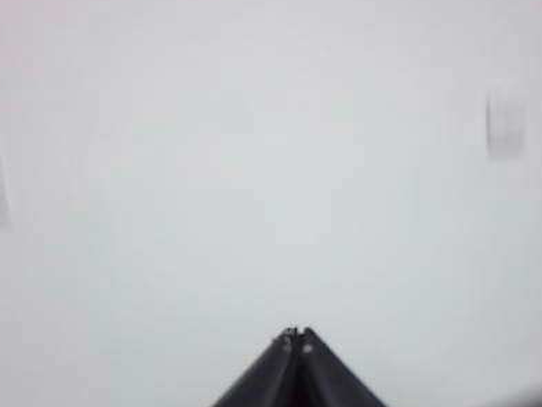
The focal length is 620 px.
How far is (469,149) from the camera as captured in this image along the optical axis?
3.195 feet

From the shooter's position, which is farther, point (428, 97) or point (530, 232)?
point (530, 232)

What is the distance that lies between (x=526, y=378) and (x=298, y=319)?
519mm

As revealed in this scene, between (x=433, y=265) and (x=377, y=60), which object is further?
(x=433, y=265)

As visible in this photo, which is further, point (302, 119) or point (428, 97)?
point (428, 97)

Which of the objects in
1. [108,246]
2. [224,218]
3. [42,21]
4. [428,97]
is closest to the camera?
[42,21]

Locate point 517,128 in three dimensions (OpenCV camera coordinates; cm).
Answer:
(40.0, -12.1, 100.6)

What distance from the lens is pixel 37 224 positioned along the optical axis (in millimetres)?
716

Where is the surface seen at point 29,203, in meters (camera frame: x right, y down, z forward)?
(-0.266, 0.000, 0.708)

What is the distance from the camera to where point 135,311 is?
30.80 inches

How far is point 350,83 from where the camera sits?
0.862 metres

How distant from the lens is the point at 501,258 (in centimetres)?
106.1

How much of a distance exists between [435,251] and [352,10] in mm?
396

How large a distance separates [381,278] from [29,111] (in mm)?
546

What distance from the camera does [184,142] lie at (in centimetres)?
77.3

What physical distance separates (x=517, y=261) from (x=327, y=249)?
1.311 feet

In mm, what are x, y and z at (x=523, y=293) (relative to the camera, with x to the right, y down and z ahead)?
(454, 161, 1106)

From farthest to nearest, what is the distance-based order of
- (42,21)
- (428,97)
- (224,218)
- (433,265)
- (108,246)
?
(433,265) → (428,97) → (224,218) → (108,246) → (42,21)

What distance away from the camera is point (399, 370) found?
1015mm

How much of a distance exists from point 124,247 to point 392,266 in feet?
1.364

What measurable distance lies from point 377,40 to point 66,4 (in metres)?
0.406

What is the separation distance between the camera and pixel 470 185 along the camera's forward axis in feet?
3.249

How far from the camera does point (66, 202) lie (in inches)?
28.51
